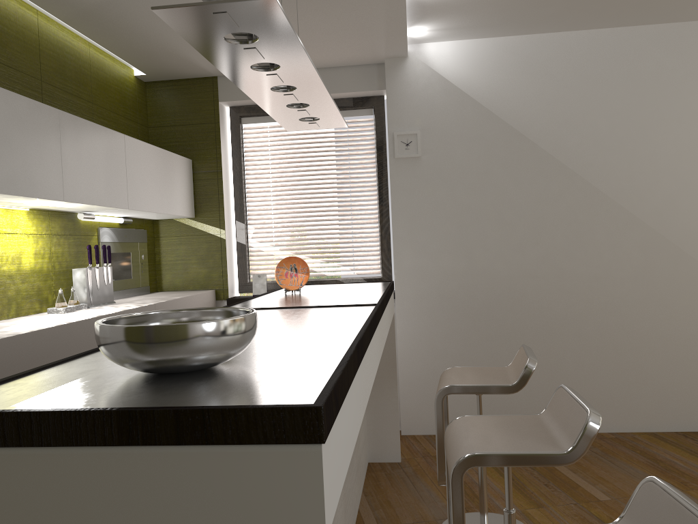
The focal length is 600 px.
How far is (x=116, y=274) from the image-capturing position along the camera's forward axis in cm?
396

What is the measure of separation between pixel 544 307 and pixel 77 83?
3331mm

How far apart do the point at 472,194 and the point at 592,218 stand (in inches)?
32.5

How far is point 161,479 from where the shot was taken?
0.88 meters

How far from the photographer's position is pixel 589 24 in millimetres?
3995

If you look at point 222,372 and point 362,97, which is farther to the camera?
point 362,97

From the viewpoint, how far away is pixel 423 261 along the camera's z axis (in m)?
4.26

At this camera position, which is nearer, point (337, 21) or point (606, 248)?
point (337, 21)

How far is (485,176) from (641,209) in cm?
106

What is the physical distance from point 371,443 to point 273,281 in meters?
1.50

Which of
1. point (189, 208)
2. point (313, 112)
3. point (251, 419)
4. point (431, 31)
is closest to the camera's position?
point (251, 419)

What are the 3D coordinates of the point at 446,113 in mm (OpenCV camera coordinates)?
(682, -1034, 4217)

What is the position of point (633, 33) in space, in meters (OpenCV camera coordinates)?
(1.91, -1.53, 4.07)

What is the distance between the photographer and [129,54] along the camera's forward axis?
3.92 meters

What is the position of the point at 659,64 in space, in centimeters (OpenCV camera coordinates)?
(208, -132, 405)

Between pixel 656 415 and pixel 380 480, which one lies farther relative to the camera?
pixel 656 415

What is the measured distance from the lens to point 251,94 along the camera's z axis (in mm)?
2428

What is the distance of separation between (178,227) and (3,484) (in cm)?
378

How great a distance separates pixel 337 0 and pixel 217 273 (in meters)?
2.19

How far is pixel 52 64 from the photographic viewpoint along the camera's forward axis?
11.0 feet

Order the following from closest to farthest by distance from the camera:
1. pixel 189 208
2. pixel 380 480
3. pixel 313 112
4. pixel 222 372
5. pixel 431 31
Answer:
pixel 222 372 → pixel 313 112 → pixel 380 480 → pixel 431 31 → pixel 189 208

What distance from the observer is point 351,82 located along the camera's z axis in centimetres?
439

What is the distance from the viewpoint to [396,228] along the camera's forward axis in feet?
14.0
